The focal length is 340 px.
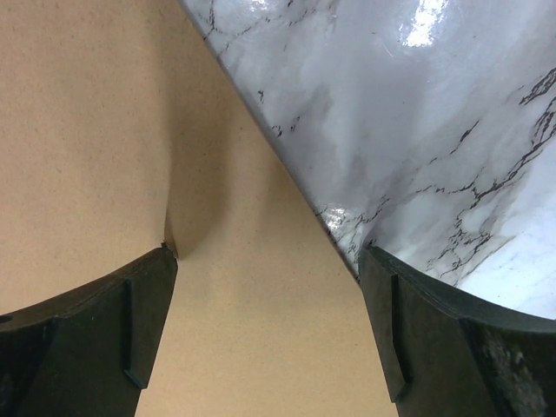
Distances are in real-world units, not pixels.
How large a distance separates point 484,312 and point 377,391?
15.9 centimetres

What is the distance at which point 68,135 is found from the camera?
0.438 feet

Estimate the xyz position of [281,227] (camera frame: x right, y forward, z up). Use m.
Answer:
(0.001, 0.148, -0.007)

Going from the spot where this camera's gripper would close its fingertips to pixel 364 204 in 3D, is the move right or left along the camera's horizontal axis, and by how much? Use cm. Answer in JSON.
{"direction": "right", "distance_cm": 4.0}

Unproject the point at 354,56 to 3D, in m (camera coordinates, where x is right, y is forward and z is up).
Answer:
(0.024, 0.108, 0.049)

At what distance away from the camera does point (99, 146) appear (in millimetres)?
135

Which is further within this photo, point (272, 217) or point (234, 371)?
point (234, 371)

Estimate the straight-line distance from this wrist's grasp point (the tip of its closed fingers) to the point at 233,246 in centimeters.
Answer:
1.7

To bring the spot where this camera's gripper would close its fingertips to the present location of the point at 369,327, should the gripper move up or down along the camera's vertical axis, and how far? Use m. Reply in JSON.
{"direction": "down", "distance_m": 0.041}

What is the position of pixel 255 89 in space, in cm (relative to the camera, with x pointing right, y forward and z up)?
(-0.8, 11.7, 4.1)

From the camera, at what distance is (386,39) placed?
4.11 inches

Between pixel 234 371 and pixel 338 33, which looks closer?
pixel 338 33

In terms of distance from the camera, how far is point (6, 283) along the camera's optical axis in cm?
18.8

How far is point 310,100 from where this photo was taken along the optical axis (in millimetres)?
117

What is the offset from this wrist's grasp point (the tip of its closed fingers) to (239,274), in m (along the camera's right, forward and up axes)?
(-0.014, 0.017, -0.012)

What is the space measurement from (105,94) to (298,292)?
0.390ft

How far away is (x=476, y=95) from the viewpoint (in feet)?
0.364

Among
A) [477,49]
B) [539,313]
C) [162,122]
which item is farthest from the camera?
[539,313]

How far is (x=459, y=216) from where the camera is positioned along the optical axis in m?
0.137

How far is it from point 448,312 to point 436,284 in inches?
0.88

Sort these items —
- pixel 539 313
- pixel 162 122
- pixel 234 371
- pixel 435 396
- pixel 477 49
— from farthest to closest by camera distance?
pixel 234 371 → pixel 539 313 → pixel 162 122 → pixel 477 49 → pixel 435 396

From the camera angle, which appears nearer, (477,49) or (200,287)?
(477,49)

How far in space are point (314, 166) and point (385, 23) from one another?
52 mm

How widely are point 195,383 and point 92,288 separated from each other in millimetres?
158

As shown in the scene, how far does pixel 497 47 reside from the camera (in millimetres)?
103

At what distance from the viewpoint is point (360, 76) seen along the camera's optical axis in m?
0.111

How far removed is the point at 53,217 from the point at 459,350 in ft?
0.558
